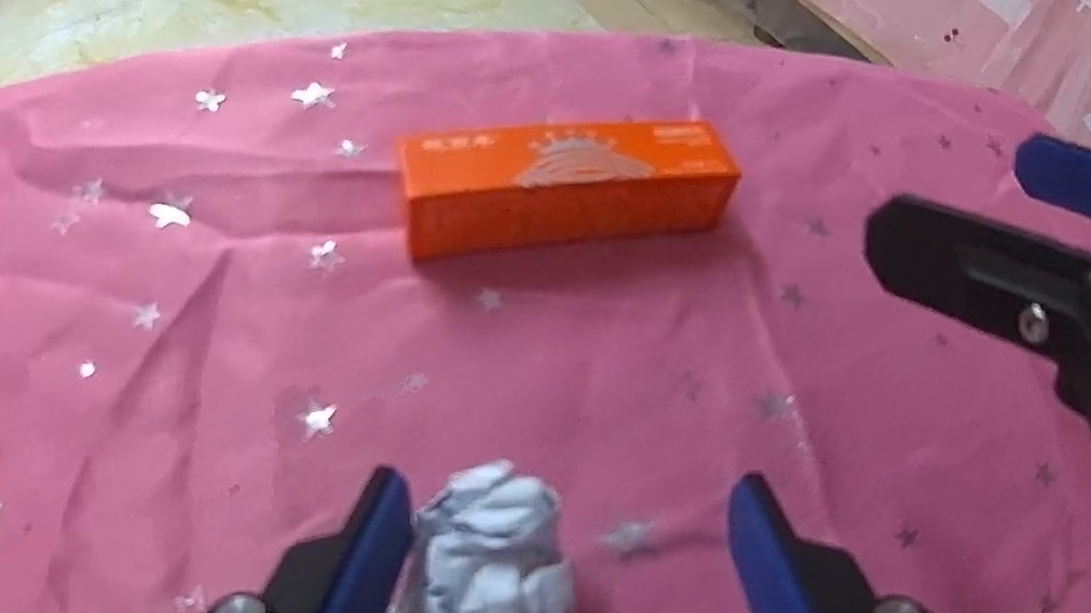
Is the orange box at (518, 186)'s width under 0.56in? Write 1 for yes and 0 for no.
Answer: 0
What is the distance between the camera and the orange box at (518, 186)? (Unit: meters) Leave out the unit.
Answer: 0.160
